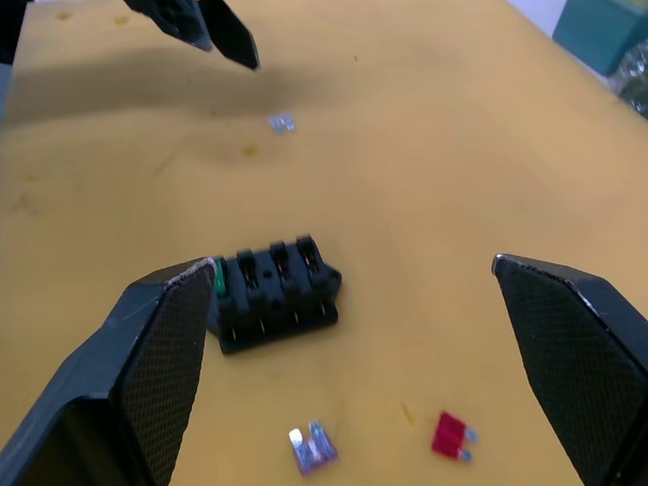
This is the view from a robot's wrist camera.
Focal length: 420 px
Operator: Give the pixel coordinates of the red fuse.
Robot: column 447, row 436
